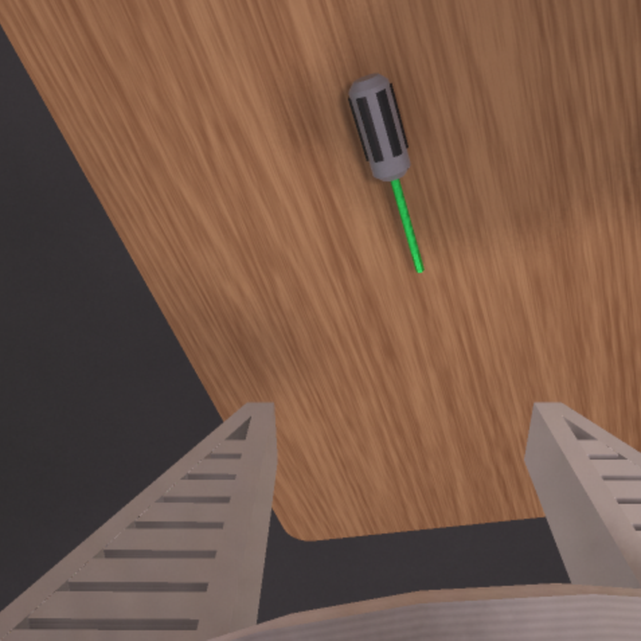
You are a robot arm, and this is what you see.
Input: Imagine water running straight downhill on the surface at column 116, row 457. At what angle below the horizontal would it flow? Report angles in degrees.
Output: About 0 deg.
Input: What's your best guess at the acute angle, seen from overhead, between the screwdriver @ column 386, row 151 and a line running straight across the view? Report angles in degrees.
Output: About 71 deg.
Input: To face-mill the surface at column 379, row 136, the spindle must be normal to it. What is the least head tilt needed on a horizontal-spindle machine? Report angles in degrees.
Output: About 82 deg.
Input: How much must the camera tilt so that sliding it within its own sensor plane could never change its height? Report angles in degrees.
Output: About 34 deg.
